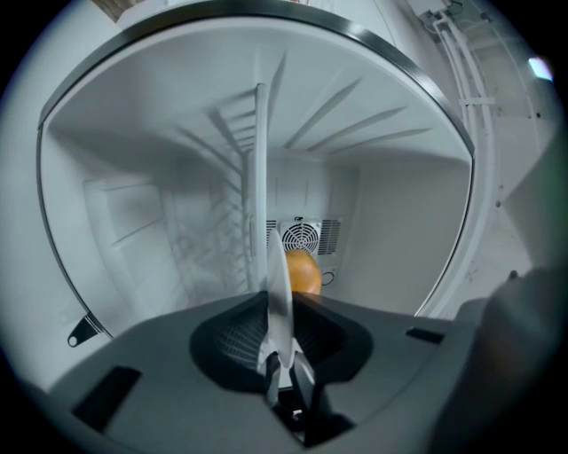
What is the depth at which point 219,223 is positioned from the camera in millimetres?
246

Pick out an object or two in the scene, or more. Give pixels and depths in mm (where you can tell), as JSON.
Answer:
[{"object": "round fan grille", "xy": [303, 238], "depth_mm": 280}, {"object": "plate", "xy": [280, 306], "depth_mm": 97}, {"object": "orange", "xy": [303, 272]}]

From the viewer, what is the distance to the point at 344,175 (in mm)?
258

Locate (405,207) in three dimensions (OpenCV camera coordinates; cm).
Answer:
(19.6, -3.3, 17.1)

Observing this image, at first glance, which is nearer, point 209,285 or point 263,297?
point 263,297

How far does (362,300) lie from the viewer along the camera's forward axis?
258mm

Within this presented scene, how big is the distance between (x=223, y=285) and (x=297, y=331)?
0.27m

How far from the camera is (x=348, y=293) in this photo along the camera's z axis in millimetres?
305

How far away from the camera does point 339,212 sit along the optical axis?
0.28m

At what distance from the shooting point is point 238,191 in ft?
0.76

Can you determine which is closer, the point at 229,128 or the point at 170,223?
the point at 229,128

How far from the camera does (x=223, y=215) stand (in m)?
0.24

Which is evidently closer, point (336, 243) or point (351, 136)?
point (351, 136)

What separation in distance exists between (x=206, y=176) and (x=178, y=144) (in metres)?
0.08

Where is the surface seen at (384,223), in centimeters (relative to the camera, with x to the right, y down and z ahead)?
(18.7, -0.7, 21.4)

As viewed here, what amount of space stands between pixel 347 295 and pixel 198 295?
38.1 centimetres

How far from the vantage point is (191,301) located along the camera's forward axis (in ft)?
0.84

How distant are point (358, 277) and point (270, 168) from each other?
303mm
